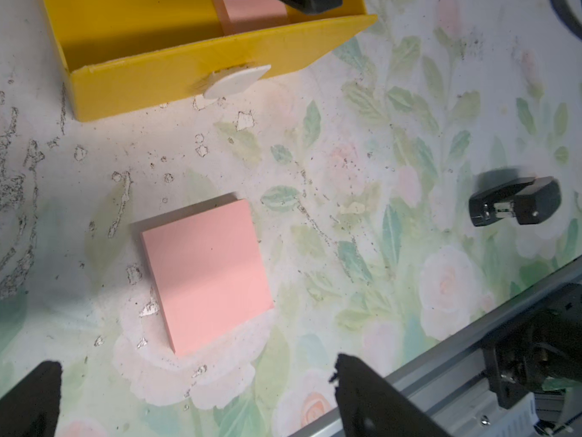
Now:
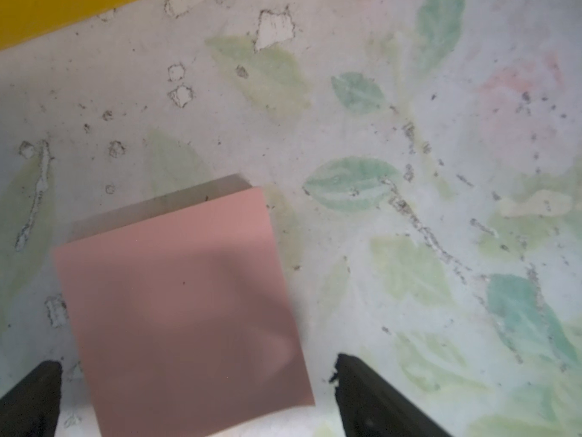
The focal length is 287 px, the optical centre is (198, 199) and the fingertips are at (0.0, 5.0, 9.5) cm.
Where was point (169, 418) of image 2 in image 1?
[205, 325]
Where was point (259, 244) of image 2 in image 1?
[246, 229]
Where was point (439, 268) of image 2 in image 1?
[319, 239]
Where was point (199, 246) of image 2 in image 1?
[217, 229]
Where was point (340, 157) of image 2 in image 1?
[275, 185]
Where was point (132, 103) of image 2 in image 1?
[177, 153]
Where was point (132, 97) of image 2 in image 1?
[177, 149]
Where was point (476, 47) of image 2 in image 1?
[326, 137]
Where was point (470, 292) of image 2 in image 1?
[332, 250]
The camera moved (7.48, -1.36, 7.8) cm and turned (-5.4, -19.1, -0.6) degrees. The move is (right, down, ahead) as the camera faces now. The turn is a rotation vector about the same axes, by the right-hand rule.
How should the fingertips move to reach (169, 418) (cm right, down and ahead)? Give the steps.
Same point in image 1: (205, 325)
Lens distortion: small
Without the rotation = (205, 325) rotated by (5.4, 19.1, 0.6) degrees = (302, 301)
Parallax in x = 302 - 169 = 133 px
Pixels from centre = 302 - 198 = 104 px
Depth = (focal length · move right - pixels from centre · move ahead) / parallax = (287 · 7.48 - 104 · 7.8) / 133 = (2146.76 - 811.2) / 133 = 1335.56 / 133 = 10.0 cm
Right of the camera ≈ -1.0 cm
Down from the camera ≈ 7.1 cm
Offset = (right, down, depth) - fingertips = (-1.0, 7.1, 10.0) - (0.0, 5.0, 9.5) = (-1.0, 2.1, 0.5) cm
Is that point where the fingertips would close? no
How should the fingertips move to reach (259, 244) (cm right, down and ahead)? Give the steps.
Same point in image 1: (246, 229)
Lens distortion: small
Without the rotation = (246, 229) rotated by (5.4, 19.1, 0.6) degrees = (354, 205)
Parallax in x = 354 - 259 = 95 px
Pixels from centre = 354 - 198 = 156 px
Depth = (focal length · move right - pixels from centre · move ahead) / parallax = (287 · 7.48 - 156 · 7.8) / 95 = (2146.76 - 1216.8) / 95 = 929.96 / 95 = 9.8 cm
Right of the camera = (x - centre x) · depth / focal length = (259 - 198) · 9.8 / 287 = 2.1 cm
Down from the camera = (y - centre y) · depth / focal length = (244 - 199) · 9.8 / 287 = 1.5 cm
Offset = (right, down, depth) - fingertips = (2.1, 1.5, 9.8) - (0.0, 5.0, 9.5) = (2.1, -3.5, 0.3) cm
Is that point where the fingertips would close? no
